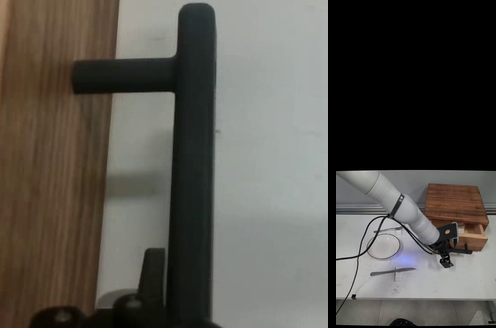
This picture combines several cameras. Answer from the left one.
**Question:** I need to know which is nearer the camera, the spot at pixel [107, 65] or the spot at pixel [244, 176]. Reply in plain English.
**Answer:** Closer: the spot at pixel [107, 65]

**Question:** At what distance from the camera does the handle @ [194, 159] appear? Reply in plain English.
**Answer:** Its depth is about 178 millimetres.

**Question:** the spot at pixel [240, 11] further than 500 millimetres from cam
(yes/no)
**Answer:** No.

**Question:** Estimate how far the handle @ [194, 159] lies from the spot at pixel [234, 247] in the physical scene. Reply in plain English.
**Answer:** I'd say 84 millimetres.

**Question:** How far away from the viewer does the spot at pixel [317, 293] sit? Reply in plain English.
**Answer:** 233 millimetres from the camera.

